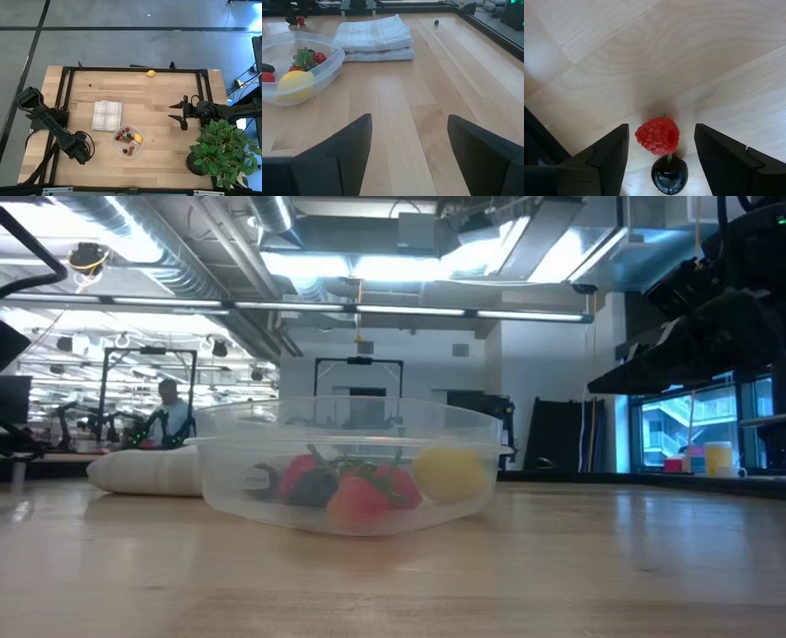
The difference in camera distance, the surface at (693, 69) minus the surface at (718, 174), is 2.4 cm.
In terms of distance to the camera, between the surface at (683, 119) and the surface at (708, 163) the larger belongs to the surface at (683, 119).
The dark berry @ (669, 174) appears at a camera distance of 11.7 cm.
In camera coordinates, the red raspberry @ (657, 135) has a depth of 10.3 cm.
